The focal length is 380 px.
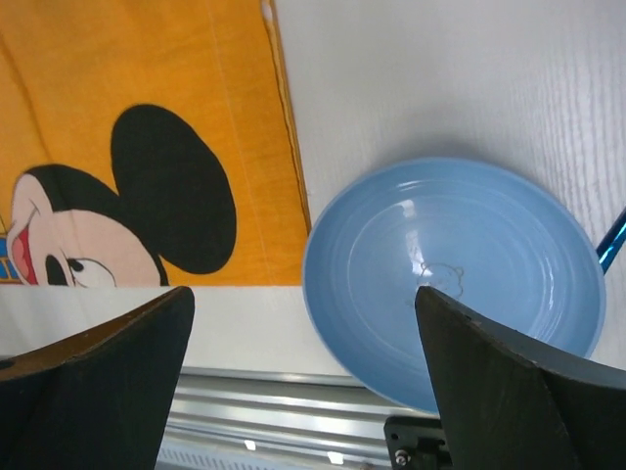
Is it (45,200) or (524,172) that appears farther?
(45,200)

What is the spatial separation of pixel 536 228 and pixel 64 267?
500 mm

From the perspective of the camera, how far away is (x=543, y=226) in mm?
242

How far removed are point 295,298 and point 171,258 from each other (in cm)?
13.8

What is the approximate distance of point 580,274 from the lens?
0.760 feet

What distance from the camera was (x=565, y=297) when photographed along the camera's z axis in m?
0.25

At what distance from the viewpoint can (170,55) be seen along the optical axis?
1.001 feet

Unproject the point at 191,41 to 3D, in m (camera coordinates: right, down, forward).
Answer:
(-0.094, -0.152, 0.294)

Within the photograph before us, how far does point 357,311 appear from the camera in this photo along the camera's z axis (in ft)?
1.04

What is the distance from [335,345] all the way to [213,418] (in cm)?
22.9

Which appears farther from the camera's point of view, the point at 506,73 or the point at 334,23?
the point at 334,23

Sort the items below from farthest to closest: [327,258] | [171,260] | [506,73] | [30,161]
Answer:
[30,161], [171,260], [327,258], [506,73]

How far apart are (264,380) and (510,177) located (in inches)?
11.85

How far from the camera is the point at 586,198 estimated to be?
0.23 m

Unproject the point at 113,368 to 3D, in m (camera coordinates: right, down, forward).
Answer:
(-0.046, 0.030, 0.088)

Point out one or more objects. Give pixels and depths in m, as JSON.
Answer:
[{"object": "plate", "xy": [455, 274], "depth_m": 0.280}]

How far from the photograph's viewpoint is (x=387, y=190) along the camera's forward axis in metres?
0.27

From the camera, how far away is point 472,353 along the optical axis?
9.8 centimetres
